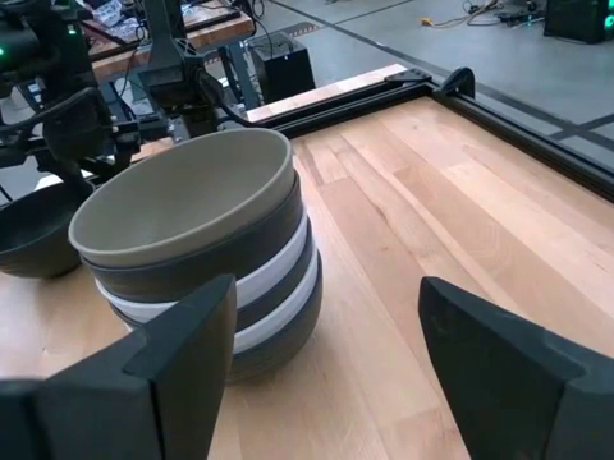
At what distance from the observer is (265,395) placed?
316mm

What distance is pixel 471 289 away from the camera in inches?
13.93

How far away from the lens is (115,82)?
160.7 cm

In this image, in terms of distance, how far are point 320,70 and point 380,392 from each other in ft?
11.047

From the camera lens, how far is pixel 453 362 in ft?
0.286

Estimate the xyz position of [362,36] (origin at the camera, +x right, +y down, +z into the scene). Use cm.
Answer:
(52.8, -184.8, 391.2)

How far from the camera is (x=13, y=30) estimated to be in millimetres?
373

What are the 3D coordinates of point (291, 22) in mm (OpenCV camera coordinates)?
(-188, -2419, 4746)

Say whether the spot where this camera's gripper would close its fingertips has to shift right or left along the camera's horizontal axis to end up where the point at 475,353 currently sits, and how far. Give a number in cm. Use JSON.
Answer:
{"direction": "right", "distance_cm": 2.4}

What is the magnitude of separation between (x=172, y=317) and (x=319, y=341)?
0.281 metres

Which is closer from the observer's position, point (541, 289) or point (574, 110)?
point (541, 289)

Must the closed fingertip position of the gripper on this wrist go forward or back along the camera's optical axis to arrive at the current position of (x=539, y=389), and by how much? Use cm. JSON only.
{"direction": "back", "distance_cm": 4.8}

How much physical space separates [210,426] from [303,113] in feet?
2.208

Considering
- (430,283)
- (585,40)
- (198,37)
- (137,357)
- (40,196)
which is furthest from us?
(585,40)

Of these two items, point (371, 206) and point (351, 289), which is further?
point (371, 206)

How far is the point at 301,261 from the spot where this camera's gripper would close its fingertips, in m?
0.158

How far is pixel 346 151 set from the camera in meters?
0.598

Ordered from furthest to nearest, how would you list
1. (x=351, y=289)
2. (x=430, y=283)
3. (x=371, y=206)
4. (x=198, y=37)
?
(x=198, y=37), (x=371, y=206), (x=351, y=289), (x=430, y=283)

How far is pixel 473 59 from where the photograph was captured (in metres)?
2.904

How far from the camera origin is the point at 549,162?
1.504 ft

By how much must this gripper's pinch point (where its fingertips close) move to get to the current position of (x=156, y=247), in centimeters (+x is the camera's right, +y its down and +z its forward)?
(-8.5, -0.9, 10.0)

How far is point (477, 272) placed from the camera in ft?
1.200

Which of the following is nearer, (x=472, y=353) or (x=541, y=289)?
(x=472, y=353)

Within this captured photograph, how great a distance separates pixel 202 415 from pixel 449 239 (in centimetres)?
37.6

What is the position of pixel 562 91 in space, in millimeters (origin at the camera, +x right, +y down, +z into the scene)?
(1401, -763, 2274)

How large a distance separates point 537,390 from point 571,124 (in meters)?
2.361

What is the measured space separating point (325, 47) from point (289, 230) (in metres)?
4.012
